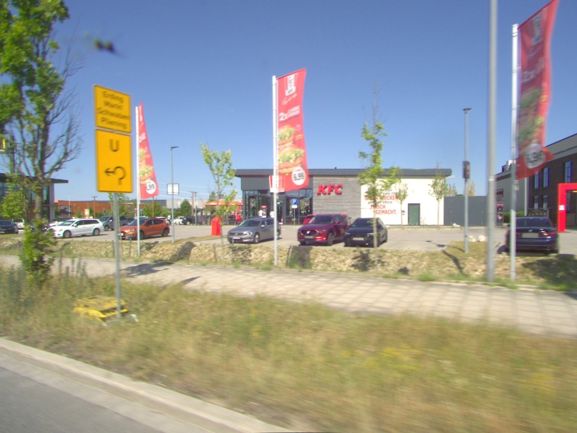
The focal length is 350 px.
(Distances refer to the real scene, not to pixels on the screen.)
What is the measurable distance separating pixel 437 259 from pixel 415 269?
111cm

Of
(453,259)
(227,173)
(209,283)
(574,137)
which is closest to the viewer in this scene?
(209,283)

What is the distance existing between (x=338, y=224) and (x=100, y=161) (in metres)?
15.7

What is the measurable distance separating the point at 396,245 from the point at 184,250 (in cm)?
1200

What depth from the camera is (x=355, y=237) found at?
17.5 m

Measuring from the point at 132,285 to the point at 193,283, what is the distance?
1.34 metres

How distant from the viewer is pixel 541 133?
827 centimetres

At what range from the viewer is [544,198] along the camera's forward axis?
39214 mm

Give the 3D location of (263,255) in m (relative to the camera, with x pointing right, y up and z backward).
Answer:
(-1.24, -1.92, -18.02)

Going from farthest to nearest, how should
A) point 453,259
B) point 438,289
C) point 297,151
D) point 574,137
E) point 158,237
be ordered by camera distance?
point 574,137
point 158,237
point 453,259
point 297,151
point 438,289

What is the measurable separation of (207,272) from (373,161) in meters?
6.63

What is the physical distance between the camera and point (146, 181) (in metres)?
16.2

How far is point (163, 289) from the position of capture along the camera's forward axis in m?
6.77

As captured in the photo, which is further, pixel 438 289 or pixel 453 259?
pixel 453 259

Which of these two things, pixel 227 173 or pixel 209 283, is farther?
pixel 227 173

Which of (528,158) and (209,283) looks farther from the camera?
(528,158)

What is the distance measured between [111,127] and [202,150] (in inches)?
406

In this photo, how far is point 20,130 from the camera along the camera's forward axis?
630 centimetres

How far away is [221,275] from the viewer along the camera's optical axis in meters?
8.78

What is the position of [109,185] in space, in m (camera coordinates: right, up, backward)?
(-2.70, 0.45, -5.40)

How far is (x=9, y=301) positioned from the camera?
17.9ft

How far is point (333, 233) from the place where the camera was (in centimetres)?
1947

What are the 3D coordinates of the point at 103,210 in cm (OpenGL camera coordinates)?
(-4067, 130, -7899)
